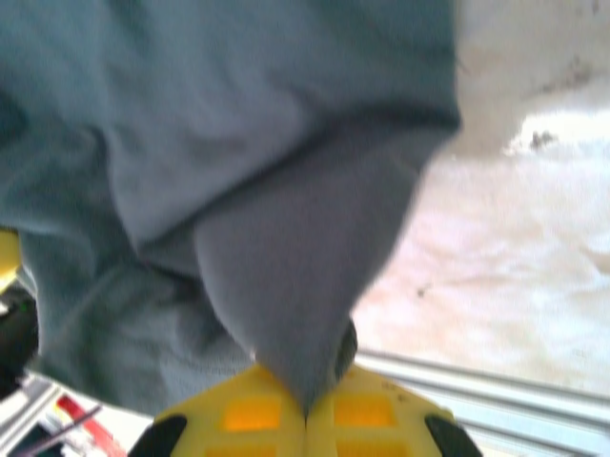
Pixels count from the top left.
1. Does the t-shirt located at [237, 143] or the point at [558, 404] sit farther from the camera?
The point at [558, 404]
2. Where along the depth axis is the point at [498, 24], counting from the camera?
About 8.9 cm
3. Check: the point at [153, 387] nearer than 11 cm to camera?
No
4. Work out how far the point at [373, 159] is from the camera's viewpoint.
About 11.3 cm
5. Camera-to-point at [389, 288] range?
About 16.2 cm
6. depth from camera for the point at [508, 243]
About 12.4 cm
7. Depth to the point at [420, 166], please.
About 11.8 cm
